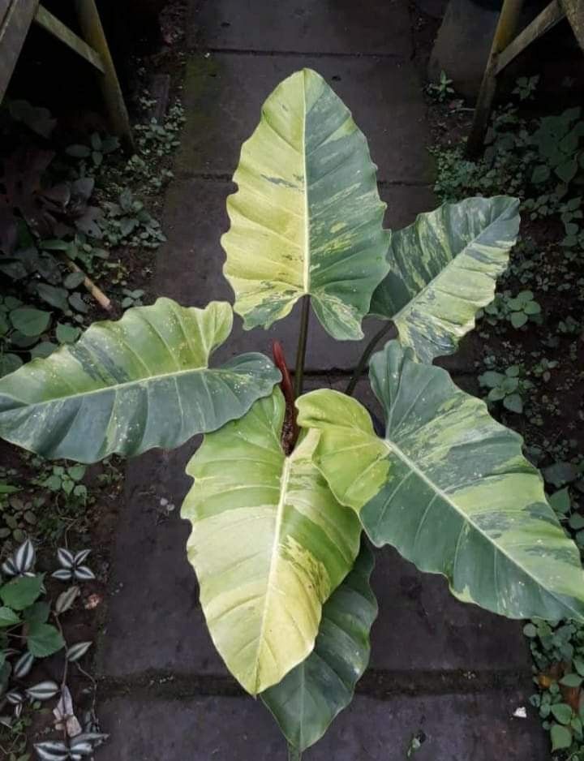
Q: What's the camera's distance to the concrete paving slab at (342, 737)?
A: 1180 millimetres or so.
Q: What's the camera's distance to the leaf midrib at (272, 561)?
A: 971 millimetres or so.
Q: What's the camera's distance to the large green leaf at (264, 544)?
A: 983 millimetres or so.
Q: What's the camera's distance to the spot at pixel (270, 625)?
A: 939 millimetres or so.
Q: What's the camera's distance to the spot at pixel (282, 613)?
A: 945 millimetres or so.
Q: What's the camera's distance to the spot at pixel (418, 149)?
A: 1741 millimetres or so.
